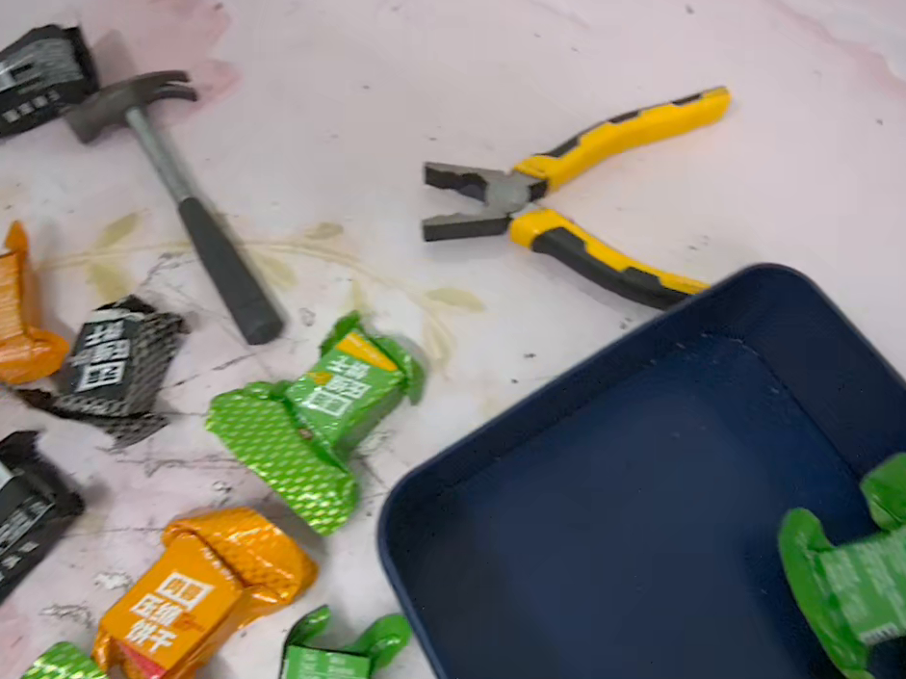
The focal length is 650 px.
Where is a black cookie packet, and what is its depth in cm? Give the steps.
Position in the image: (112, 374)
Opposite edges: (82, 421), (142, 301)
Span in the image = √((142 − 82)² + (421 − 301)²) = 134 px
True span ≈ 5.5 cm
Distance from the camera = focal length × true span ÷ span in the image = 650 × 5.5 ÷ 134 = 26.7 cm
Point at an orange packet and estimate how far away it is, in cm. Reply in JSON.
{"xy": [233, 570], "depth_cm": 24.5}
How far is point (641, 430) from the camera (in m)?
0.28
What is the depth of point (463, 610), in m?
0.25
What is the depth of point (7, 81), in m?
0.33
